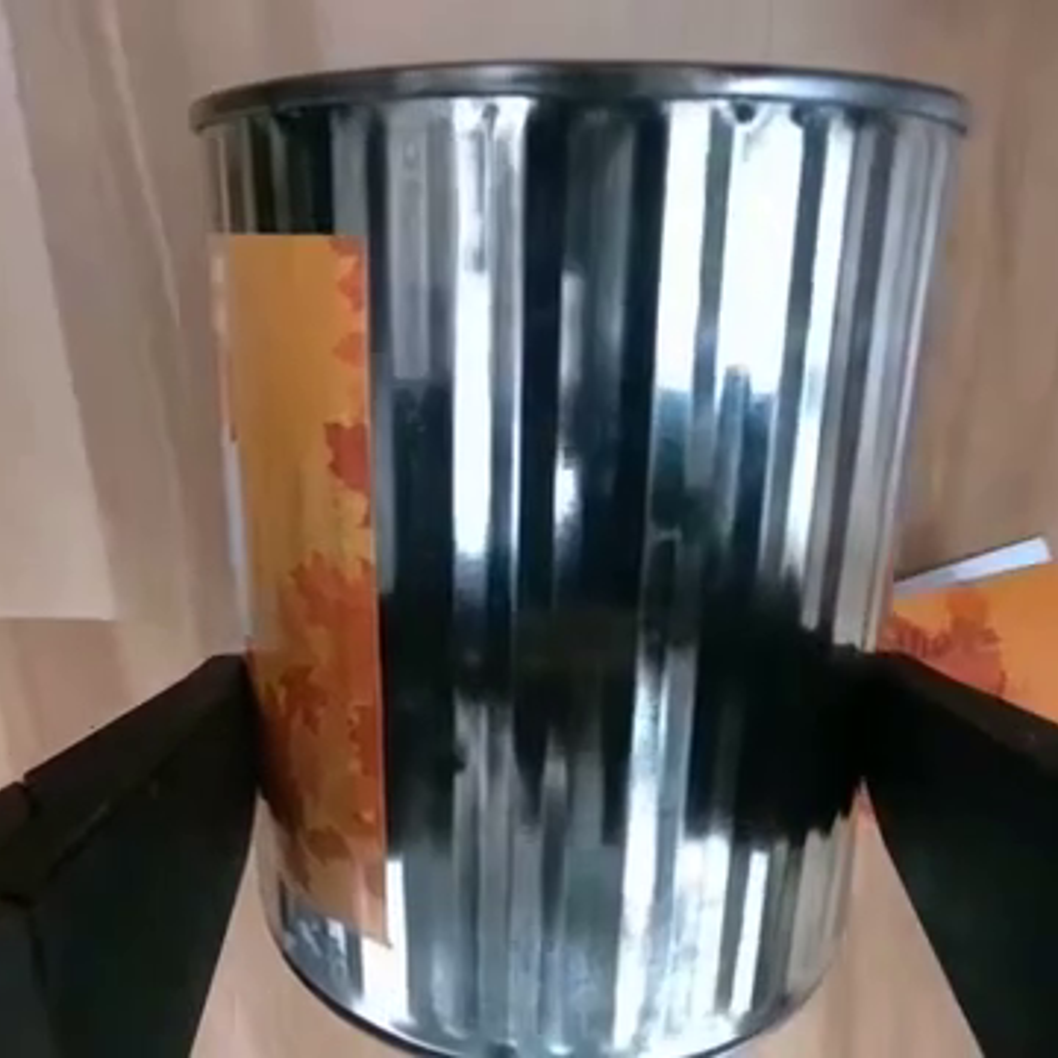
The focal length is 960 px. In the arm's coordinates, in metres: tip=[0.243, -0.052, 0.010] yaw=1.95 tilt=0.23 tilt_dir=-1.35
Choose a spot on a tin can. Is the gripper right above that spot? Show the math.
Tin can: at (577, 530)
Where the gripper would land: (581, 692)
Gap right in the picture ≈ 0.003 m
Gap up in the picture ≈ 0.029 m
Picture right, in the arm's axes = (cos(yaw), sin(yaw)) = (cos(1.95), sin(1.95)) = (-0.370, 0.929)
Picture up, in the arm's axes = (-sin(yaw), cos(yaw)) = (-0.929, -0.370)
Move = gap right · picture right + gap up · picture up = 0.003 · (-0.370, 0.929) + 0.029 · (-0.929, -0.370) = (-0.028, -0.008) m
New position = tip + move = (0.243, -0.052) + (-0.028, -0.008) = (0.215, -0.060) m
Length of the move = √((-0.028)² + (-0.008)²) = 0.029 m
Lined up (within 0.02 m)? 0.029 ≥ 0.02, so no
